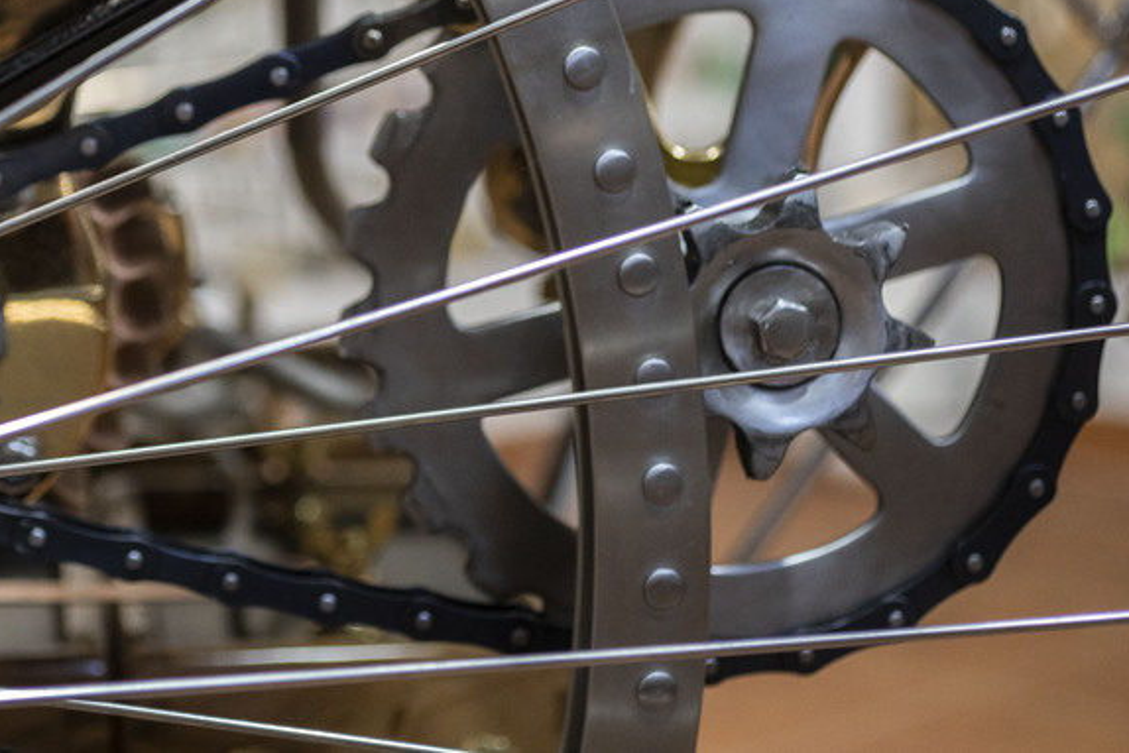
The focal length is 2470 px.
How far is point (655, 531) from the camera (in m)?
0.527
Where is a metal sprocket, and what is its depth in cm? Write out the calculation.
Location: (895, 232)
Endpoints: (370, 409), (1090, 168)
Size in pixels = sqrt((1090 - 370)^2 + (409 - 168)^2) = 759 px
Actual size: about 17.3 cm
Distance = focal length * actual size / size in pixels = 2470 * 17.3 / 759 = 56.3 cm
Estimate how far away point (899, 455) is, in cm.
56.8
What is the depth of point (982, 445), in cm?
56.9
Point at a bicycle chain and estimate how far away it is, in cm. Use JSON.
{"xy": [400, 600], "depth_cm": 56.6}
